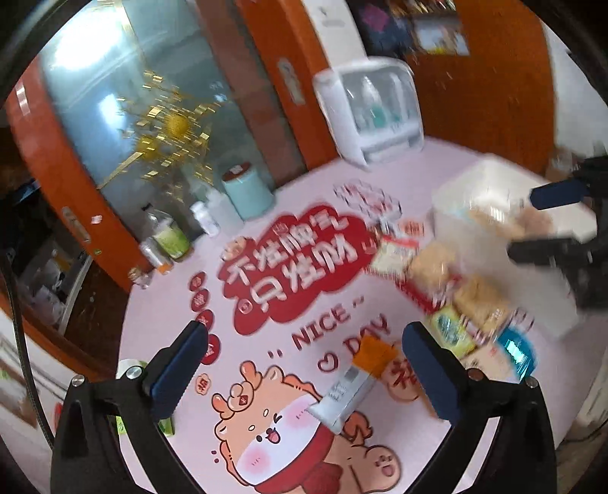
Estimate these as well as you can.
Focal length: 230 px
point (329, 396) distance from viewpoint = 25 cm
depth offset point (435, 78) relative to point (210, 329) = 91 cm
point (301, 123) distance to camera = 64 cm
depth reading for point (353, 113) = 50 cm
point (319, 405) depth (from camera) = 25 cm
point (380, 397) depth from viewpoint = 24 cm
line length point (210, 329) to point (435, 78) = 233 cm
